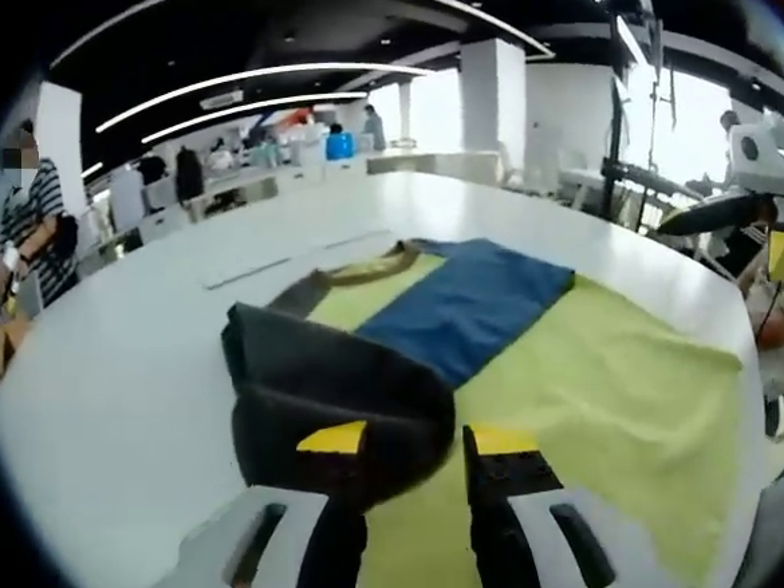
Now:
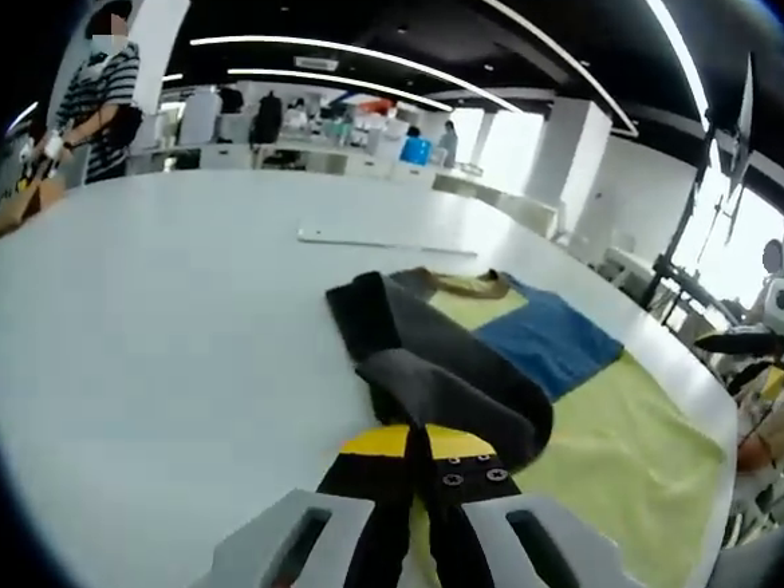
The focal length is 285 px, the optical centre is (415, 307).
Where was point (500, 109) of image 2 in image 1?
[413, 76]
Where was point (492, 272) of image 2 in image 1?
[400, 244]
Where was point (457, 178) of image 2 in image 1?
[389, 157]
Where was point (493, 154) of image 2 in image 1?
[421, 121]
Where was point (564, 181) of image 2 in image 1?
[497, 122]
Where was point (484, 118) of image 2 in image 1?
[401, 91]
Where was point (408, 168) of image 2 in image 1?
[338, 165]
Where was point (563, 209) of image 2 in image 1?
[504, 149]
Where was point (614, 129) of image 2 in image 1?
[528, 57]
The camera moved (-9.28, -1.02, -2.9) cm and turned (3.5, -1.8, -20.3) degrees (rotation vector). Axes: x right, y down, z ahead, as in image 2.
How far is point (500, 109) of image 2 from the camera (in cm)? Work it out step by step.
In image 1: (413, 76)
Lens distortion: too large to triangulate
Depth ≈ 455.8 cm
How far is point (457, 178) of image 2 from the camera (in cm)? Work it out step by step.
In image 1: (389, 157)
Lens distortion: too large to triangulate
Depth ≈ 253.2 cm
